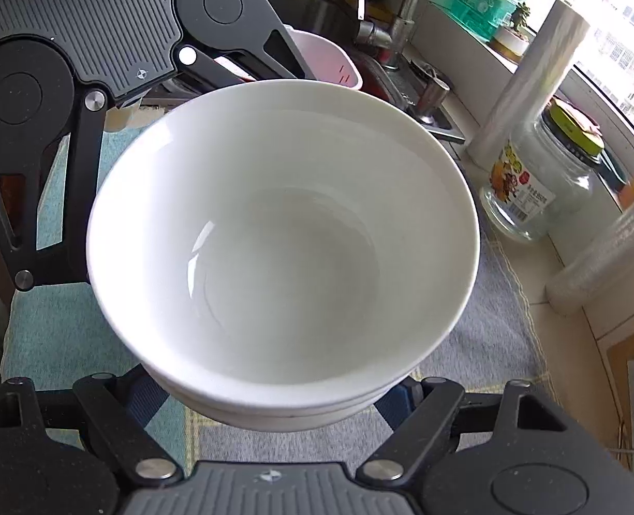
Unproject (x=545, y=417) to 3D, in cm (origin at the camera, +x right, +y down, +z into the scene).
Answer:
(5.5, 3.6, 7.3)

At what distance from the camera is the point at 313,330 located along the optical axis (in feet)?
0.41

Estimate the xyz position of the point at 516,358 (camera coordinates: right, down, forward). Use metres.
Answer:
(0.177, 0.086, 0.298)

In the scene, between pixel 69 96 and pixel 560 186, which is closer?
pixel 69 96

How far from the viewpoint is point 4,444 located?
4.6 centimetres

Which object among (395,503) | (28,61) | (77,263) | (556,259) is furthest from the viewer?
(556,259)

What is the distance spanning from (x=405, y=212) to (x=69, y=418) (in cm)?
11.7

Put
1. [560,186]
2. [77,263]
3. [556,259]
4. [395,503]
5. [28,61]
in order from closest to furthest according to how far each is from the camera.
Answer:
[395,503], [28,61], [77,263], [560,186], [556,259]

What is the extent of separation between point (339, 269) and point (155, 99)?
324 millimetres

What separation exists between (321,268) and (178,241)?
4.9cm

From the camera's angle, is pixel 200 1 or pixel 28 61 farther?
pixel 200 1

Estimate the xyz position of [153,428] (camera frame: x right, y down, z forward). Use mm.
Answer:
(-91, 98, 191)

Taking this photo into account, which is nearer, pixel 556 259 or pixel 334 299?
pixel 334 299

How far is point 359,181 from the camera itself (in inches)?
5.15

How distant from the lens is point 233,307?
126 mm

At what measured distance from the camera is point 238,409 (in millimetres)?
72

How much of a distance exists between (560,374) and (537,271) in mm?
123

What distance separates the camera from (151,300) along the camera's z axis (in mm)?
103

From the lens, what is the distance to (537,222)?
373mm

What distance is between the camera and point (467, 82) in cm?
56.4

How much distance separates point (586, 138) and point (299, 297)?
0.35 meters

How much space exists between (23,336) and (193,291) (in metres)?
0.16

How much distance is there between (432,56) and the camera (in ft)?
2.09
